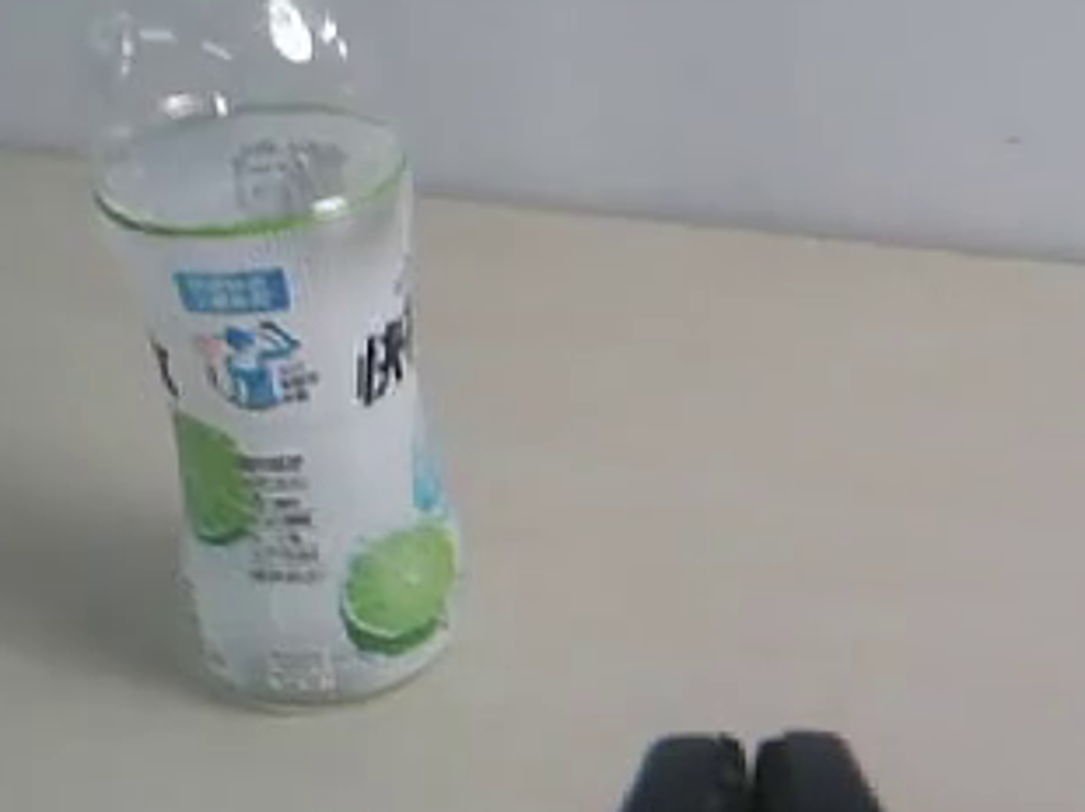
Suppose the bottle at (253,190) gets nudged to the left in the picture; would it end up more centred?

no

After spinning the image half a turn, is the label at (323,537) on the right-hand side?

yes

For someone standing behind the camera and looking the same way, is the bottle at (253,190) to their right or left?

left

